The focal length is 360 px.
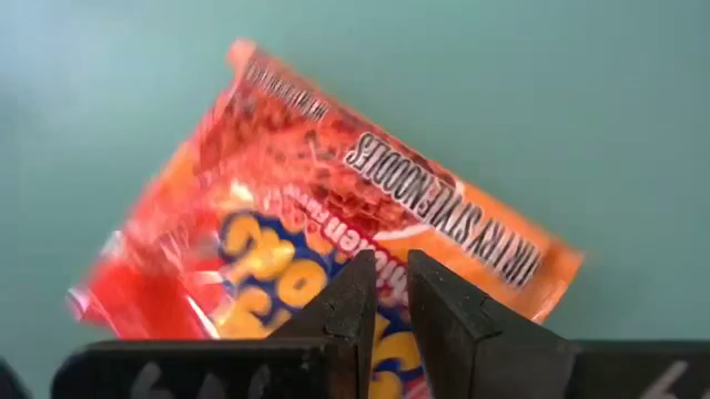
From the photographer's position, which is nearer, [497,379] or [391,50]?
[497,379]

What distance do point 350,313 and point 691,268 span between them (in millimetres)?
126

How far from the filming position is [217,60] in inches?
6.16

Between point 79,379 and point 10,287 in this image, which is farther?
point 10,287

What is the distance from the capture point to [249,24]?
15.3 centimetres

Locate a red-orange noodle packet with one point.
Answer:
(332, 211)

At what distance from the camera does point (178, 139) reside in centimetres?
16.2

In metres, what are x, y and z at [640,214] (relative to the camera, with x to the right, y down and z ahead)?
(0.098, 0.004, 0.123)

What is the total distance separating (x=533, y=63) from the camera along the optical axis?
12.9 cm

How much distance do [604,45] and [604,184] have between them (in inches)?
1.89

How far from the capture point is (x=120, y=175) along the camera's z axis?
0.555ft

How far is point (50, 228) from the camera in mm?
179

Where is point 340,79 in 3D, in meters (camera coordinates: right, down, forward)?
(-0.007, -0.050, 0.145)

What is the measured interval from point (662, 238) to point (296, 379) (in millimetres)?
140

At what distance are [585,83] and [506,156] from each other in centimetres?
3.6

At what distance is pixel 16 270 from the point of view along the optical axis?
0.18 metres

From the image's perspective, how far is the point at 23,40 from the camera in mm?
180

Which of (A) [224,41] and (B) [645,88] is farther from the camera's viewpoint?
(A) [224,41]
